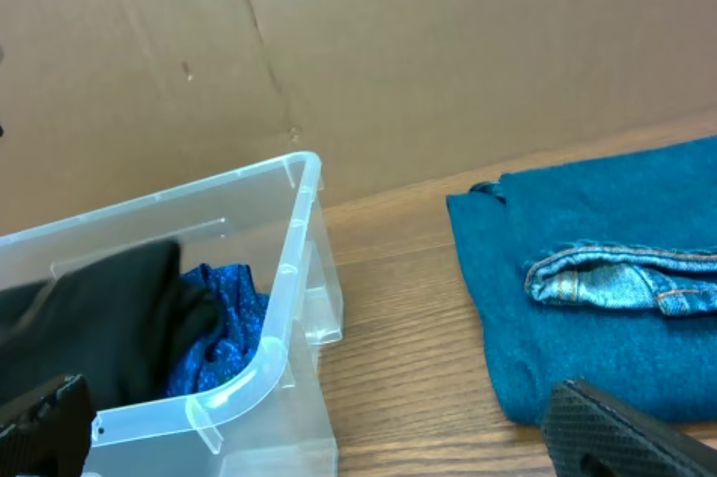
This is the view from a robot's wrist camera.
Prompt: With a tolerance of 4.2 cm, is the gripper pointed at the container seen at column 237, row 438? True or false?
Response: false

